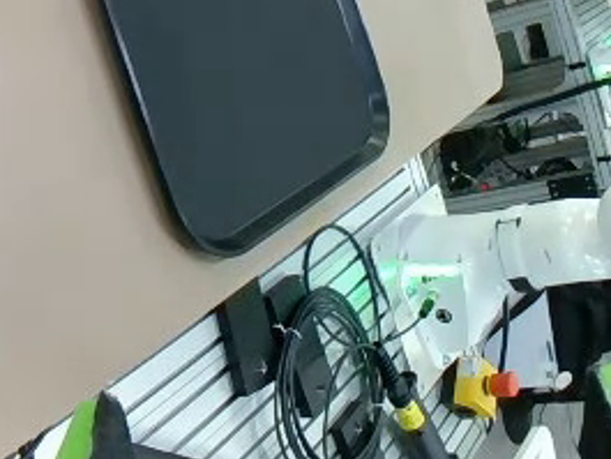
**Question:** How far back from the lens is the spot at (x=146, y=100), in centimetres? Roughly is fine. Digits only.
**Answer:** 56

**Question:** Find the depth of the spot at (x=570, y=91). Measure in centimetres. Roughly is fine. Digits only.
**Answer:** 238

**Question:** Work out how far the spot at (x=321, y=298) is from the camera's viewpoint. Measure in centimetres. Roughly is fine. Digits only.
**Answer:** 96

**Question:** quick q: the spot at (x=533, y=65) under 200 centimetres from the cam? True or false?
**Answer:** False.

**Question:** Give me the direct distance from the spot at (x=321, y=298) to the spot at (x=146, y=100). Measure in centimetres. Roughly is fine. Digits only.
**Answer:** 45

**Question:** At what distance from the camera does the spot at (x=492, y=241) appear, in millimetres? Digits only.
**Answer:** 1068

